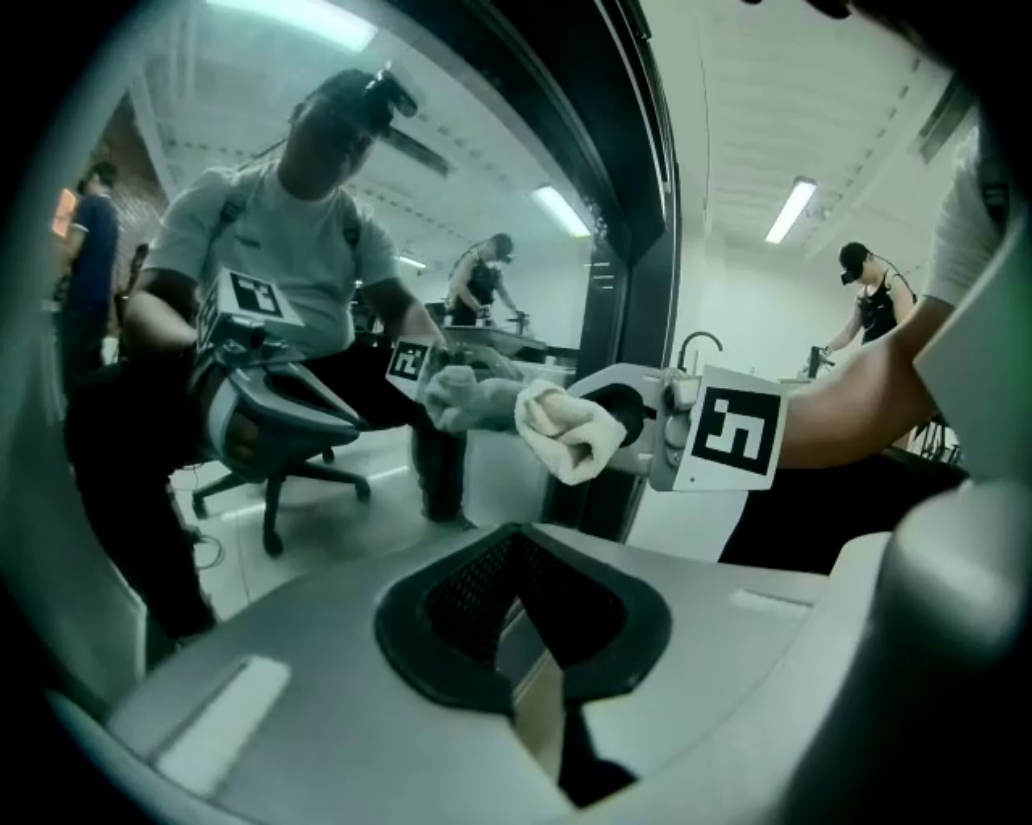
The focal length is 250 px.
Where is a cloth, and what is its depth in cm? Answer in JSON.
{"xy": [571, 434], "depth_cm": 16.4}
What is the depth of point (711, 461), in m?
0.133
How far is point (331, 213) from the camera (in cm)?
33.3
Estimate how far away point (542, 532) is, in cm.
9.8
